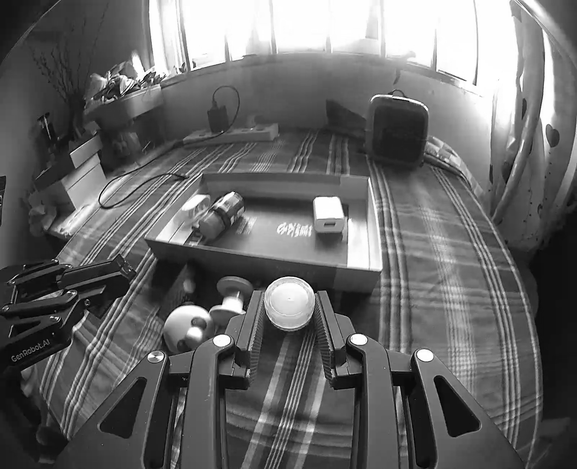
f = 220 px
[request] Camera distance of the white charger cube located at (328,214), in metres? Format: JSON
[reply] {"answer_m": 0.236}
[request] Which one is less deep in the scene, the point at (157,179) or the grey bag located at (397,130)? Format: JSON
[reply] {"answer": "grey bag located at (397,130)"}
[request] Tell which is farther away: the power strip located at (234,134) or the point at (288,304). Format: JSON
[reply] {"answer": "power strip located at (234,134)"}
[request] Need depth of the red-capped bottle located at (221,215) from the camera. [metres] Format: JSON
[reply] {"answer_m": 0.239}
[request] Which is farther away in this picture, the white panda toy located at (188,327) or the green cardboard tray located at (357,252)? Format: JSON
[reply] {"answer": "green cardboard tray"}
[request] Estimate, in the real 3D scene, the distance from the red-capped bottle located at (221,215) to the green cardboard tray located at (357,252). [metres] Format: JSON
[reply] {"answer_m": 0.153}
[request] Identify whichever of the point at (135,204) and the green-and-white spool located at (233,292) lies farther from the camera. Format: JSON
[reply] {"answer": "point at (135,204)"}
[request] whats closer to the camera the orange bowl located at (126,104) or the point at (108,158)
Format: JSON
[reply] {"answer": "orange bowl located at (126,104)"}
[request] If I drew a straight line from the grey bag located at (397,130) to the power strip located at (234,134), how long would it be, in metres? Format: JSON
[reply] {"answer_m": 0.368}
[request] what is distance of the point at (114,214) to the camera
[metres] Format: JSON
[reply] {"answer_m": 0.324}
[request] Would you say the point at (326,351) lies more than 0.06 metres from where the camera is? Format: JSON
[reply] {"answer": true}
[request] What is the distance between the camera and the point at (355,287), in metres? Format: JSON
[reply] {"answer_m": 0.186}
